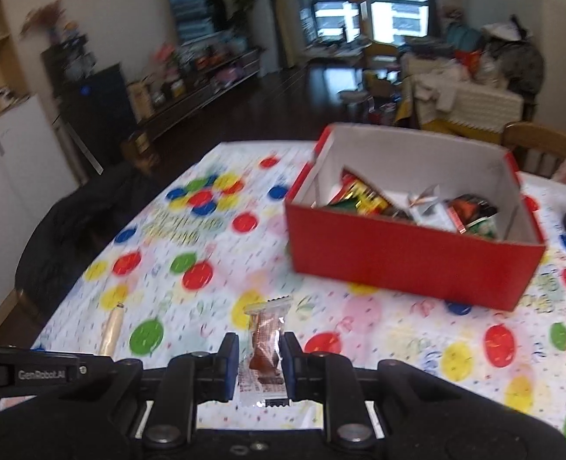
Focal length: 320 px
What's the z-distance of the red box at column 411, row 259 from the camera, in inches?
=> 12.1 inches
Estimate the camera's range to the spot at column 45, row 343. Answer in inches.
=> 13.2 inches
What's the range from the camera to the tablecloth at column 198, row 246, in inches?
=> 17.6 inches
If I'm looking through this camera, how far away is the brown snack at column 264, row 351, in inches?
=> 5.1 inches
